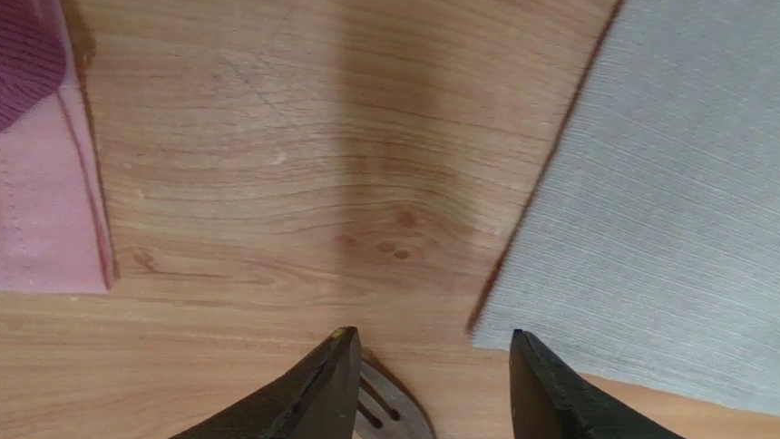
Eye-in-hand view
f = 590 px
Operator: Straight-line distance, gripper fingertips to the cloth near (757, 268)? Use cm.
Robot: 11.4cm.
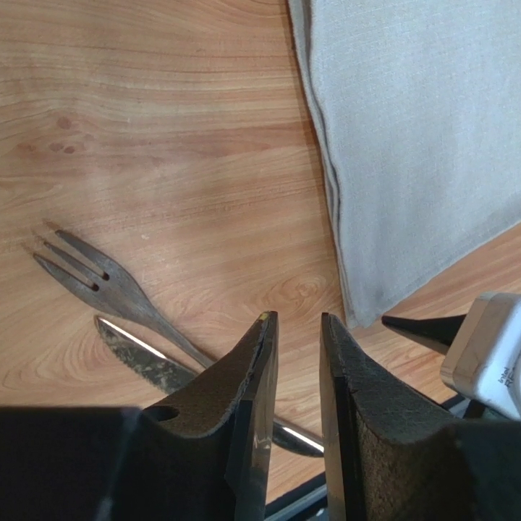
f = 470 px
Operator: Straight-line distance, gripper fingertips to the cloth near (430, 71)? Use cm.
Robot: 24.3cm.
